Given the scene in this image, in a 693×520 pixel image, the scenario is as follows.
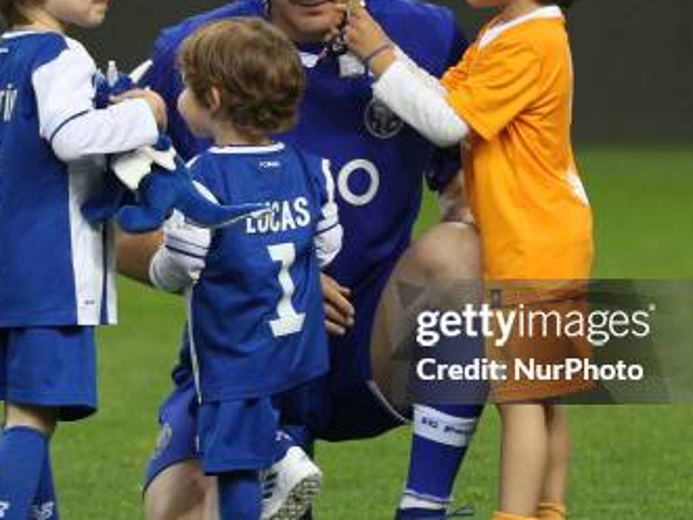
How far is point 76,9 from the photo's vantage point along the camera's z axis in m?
12.8

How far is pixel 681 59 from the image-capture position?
39.7 m

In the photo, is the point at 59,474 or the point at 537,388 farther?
the point at 59,474

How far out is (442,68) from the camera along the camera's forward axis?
47.7ft

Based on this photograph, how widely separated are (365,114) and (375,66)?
46.6 inches

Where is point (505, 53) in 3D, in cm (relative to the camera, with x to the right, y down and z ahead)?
(37, -48, 1317)

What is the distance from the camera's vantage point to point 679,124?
3974cm

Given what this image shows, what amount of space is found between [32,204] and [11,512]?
699 mm

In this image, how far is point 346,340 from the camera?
14.4 metres

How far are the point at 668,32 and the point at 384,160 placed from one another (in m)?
25.2

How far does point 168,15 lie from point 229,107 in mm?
26631

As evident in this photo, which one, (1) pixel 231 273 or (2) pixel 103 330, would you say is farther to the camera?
(2) pixel 103 330

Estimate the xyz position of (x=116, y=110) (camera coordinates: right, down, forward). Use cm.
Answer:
(-51, -33, 1246)

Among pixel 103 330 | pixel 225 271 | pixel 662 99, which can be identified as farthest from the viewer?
pixel 662 99

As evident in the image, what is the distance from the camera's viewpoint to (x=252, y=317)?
12.8 m

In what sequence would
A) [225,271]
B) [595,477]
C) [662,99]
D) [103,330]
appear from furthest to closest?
1. [662,99]
2. [103,330]
3. [595,477]
4. [225,271]

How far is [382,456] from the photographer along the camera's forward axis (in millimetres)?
17416

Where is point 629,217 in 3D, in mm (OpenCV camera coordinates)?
(1558, -237, 31193)

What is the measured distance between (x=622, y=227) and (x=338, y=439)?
50.2 ft

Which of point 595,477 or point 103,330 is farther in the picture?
point 103,330

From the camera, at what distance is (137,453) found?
17.5m

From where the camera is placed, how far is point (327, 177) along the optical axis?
13.2 meters

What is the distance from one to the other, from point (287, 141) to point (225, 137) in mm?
1624
